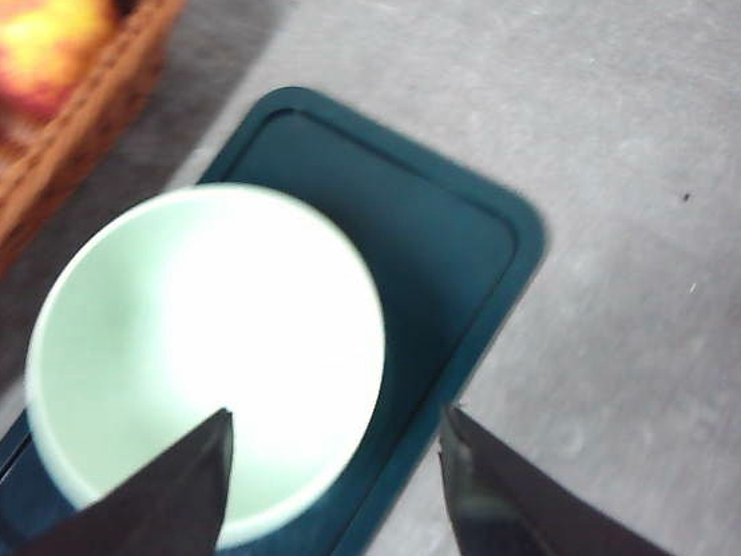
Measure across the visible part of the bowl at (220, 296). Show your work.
Actual size ≈ 13.1 cm
Edge pixels: (41, 311), (373, 405)
Size in the image = sqrt((373 - 41)^2 + (405 - 311)^2) = 345 px
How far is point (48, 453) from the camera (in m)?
0.221
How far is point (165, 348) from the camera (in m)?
0.269
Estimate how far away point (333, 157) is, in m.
0.306
